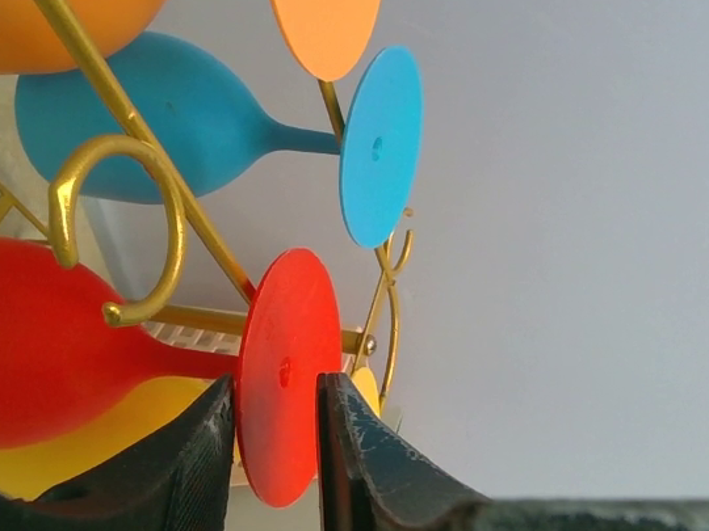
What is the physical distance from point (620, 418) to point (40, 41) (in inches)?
19.06

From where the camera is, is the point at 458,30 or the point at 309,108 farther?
the point at 309,108

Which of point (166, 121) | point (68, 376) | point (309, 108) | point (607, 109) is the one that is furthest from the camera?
point (309, 108)

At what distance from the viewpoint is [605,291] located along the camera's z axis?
0.42 m

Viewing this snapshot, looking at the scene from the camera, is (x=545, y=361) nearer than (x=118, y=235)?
Yes

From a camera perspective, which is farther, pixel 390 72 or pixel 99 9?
pixel 390 72

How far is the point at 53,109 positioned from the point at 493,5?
0.26 meters

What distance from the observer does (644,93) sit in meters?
0.35

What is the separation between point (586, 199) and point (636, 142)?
0.153 feet

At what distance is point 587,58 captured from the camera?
0.35m

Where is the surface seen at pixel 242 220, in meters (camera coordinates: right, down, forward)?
(-0.099, -0.039, 0.489)

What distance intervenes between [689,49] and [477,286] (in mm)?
204

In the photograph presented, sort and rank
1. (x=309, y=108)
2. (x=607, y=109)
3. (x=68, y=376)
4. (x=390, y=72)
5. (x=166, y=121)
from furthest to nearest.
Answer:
1. (x=309, y=108)
2. (x=607, y=109)
3. (x=166, y=121)
4. (x=390, y=72)
5. (x=68, y=376)

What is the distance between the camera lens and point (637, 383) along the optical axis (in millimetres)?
456

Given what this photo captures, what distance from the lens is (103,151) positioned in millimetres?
93

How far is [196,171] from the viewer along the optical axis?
9.34 inches

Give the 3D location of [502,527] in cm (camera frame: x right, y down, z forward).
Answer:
(0.8, 1.5, 3.2)

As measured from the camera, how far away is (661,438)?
47.7cm

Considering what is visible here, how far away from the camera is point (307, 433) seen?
17.3cm

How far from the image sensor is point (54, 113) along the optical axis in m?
0.23

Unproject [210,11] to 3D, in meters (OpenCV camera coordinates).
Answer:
(-0.103, -0.181, 0.402)

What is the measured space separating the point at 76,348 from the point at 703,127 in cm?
36.1

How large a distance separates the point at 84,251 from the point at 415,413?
354 millimetres
